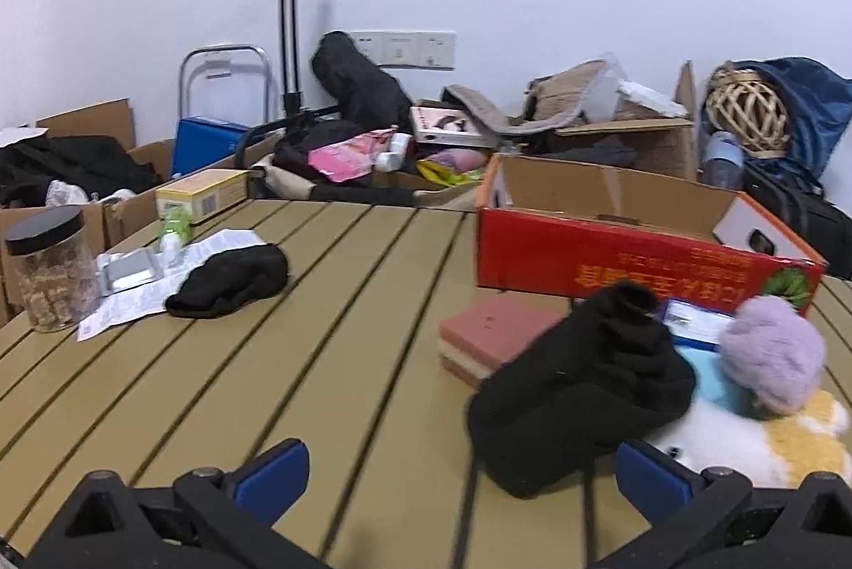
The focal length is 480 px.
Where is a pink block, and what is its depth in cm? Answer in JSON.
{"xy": [500, 334], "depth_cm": 29.4}
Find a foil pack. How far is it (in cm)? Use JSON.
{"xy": [129, 269], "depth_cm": 40.2}
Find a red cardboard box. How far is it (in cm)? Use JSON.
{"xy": [642, 265], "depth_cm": 38.0}
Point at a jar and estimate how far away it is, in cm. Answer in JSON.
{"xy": [51, 269], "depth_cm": 29.6}
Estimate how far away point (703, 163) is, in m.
0.679
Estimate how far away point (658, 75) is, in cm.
92.8
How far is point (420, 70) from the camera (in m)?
1.006
